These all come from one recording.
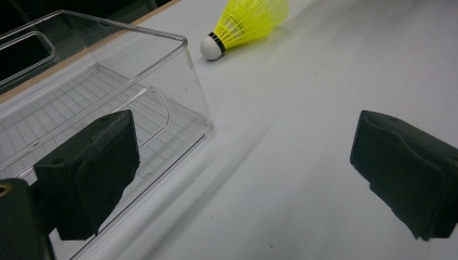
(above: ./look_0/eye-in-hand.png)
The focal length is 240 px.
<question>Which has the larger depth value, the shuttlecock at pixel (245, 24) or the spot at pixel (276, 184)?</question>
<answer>the shuttlecock at pixel (245, 24)</answer>
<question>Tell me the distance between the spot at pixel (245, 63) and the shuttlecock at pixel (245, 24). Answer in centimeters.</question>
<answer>I'd say 5 cm.</answer>
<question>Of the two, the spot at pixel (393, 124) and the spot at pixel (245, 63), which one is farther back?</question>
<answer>It's the spot at pixel (245, 63).</answer>
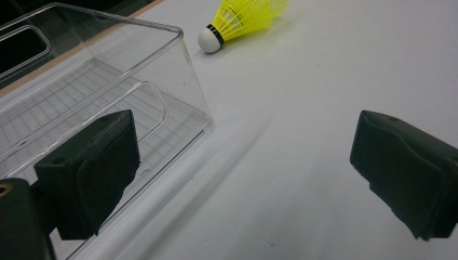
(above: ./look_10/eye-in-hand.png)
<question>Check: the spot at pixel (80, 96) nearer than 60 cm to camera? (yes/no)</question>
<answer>yes</answer>
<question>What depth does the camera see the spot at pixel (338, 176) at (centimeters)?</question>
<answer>14 cm from the camera.</answer>
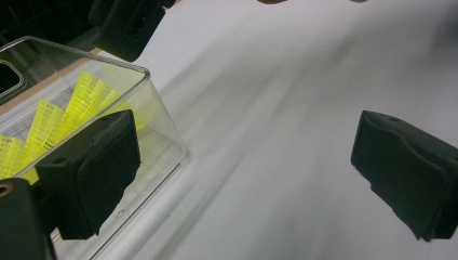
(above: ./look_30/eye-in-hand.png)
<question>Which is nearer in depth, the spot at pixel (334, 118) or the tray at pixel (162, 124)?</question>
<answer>Closer: the tray at pixel (162, 124)</answer>
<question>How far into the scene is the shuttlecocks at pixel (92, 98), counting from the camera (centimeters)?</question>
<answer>Its depth is about 18 cm.</answer>
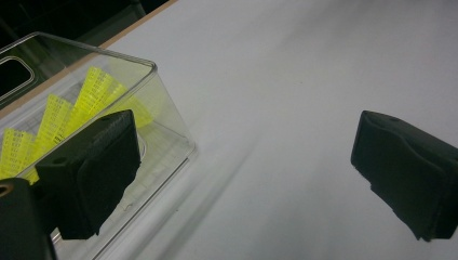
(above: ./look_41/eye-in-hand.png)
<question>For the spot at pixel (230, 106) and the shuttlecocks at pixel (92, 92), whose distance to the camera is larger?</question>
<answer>That would be the spot at pixel (230, 106).</answer>
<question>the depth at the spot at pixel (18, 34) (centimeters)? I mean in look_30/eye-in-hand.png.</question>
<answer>Depth: 131 cm.</answer>
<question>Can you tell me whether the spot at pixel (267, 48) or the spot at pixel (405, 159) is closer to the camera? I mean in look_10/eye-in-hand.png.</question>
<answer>Pretty sure it's the spot at pixel (405, 159).</answer>
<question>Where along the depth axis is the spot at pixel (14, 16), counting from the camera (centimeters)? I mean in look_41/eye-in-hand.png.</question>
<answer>About 125 cm from the camera.</answer>
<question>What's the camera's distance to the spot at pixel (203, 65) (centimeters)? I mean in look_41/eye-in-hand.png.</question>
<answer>28 cm or so.</answer>
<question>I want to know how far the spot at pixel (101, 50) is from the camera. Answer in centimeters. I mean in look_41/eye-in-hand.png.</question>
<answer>About 18 cm.</answer>
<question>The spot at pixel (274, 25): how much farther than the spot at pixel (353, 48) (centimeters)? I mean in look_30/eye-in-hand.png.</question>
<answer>by 8 cm</answer>
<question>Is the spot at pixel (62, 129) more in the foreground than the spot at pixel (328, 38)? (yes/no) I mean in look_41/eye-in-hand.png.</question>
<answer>yes</answer>
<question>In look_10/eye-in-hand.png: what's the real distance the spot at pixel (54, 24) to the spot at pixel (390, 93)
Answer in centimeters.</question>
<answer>Around 37 cm, point to point.</answer>
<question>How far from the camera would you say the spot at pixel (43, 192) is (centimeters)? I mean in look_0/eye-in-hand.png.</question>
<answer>It's about 6 cm away.</answer>
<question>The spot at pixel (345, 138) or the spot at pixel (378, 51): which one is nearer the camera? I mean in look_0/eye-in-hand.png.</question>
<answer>I'd say the spot at pixel (345, 138).</answer>
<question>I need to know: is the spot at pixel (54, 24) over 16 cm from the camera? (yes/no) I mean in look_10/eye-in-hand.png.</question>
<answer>yes</answer>
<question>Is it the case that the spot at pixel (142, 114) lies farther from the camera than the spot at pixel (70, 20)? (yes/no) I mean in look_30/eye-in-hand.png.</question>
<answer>no</answer>
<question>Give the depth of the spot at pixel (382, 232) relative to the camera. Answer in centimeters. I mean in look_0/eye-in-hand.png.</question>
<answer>About 12 cm from the camera.</answer>
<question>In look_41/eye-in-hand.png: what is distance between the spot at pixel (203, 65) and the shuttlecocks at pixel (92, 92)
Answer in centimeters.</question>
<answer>It comes to 14 cm.</answer>
